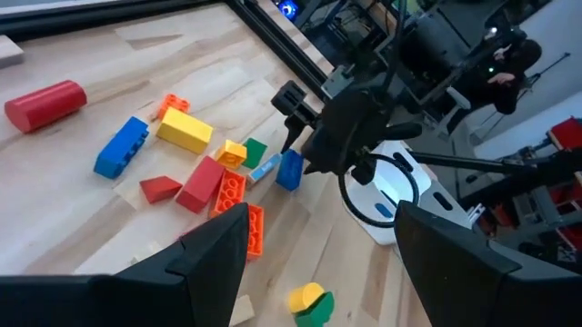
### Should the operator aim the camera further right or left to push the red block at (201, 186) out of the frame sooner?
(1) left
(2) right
(2)

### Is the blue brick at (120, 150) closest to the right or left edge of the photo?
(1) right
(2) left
(2)

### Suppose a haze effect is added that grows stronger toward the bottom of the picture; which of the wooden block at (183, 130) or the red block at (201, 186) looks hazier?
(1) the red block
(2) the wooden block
(1)

